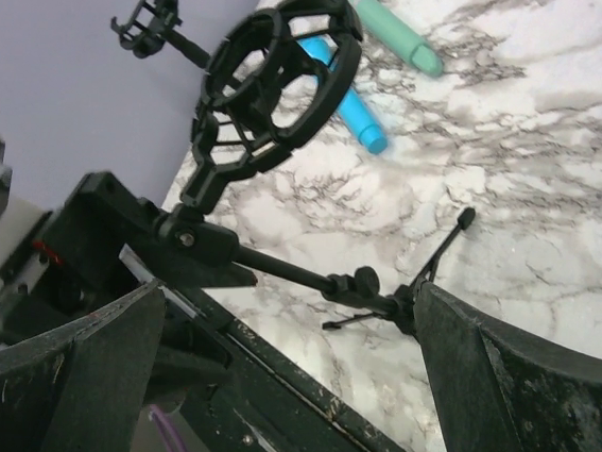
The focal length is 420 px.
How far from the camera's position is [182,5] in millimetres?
756

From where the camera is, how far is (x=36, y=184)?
67.8cm

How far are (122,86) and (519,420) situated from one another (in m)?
0.788

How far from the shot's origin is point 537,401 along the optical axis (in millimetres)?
71

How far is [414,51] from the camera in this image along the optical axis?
47.8 centimetres

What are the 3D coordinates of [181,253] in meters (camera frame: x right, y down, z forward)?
(-0.056, 0.013, 0.195)

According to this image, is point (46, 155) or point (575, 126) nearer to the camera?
point (575, 126)

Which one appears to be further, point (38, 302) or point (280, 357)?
point (280, 357)

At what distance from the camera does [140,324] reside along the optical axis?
0.129 m

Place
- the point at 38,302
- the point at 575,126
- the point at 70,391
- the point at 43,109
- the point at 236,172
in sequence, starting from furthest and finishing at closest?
1. the point at 43,109
2. the point at 575,126
3. the point at 38,302
4. the point at 236,172
5. the point at 70,391

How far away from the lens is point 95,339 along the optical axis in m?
0.100

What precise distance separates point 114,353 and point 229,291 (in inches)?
19.18

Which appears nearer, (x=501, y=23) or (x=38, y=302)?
(x=38, y=302)

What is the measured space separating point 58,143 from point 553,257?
0.715 meters

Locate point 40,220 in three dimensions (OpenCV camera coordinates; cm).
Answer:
(-14.2, -0.3, 22.8)

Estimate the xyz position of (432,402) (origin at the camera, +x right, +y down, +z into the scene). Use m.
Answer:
(0.119, 0.159, 0.369)

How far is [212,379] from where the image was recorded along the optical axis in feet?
0.788

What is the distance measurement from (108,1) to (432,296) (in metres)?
0.757

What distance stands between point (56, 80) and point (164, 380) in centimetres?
61.4

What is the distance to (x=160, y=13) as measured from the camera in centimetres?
57.4

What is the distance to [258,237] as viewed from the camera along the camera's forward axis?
587mm

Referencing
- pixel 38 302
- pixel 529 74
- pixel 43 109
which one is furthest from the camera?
pixel 43 109

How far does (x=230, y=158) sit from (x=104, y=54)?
0.272 meters
